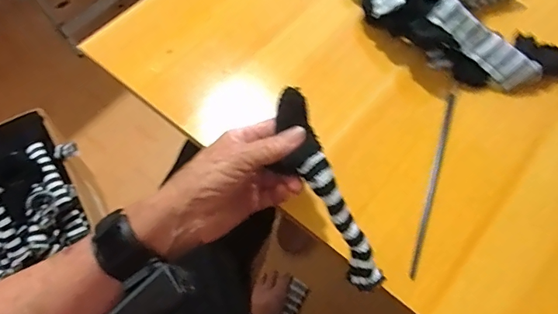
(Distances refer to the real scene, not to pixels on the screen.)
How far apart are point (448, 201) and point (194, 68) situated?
300 millimetres

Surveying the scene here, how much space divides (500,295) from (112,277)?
0.315 meters

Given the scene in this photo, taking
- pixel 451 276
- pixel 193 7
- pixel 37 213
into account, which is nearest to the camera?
pixel 451 276

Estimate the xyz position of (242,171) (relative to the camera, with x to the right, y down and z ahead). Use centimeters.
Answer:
(-2.8, 1.1, 33.8)

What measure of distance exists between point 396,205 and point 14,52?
1144 millimetres

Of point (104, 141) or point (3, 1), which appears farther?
point (3, 1)

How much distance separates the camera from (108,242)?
332 mm

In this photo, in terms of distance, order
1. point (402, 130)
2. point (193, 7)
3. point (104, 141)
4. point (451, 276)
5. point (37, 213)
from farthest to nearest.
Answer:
point (104, 141) > point (37, 213) > point (193, 7) > point (402, 130) > point (451, 276)

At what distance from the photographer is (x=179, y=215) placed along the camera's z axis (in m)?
0.334

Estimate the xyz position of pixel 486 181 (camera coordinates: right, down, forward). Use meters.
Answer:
(0.196, 0.023, 0.426)

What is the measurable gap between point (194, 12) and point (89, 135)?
2.086 ft

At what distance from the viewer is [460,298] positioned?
37.5 cm

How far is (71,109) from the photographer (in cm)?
112.9

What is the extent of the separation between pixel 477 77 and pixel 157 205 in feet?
1.179

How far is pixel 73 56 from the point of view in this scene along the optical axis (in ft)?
3.770

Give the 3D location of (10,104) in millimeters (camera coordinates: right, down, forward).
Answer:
(-678, -132, 1113)

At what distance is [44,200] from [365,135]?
483 mm

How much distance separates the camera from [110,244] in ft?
1.089

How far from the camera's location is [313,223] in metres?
0.401

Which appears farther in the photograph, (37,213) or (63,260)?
(37,213)

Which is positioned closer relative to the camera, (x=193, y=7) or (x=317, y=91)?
(x=317, y=91)

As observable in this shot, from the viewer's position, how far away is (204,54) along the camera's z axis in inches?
19.95

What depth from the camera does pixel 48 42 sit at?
3.791 ft
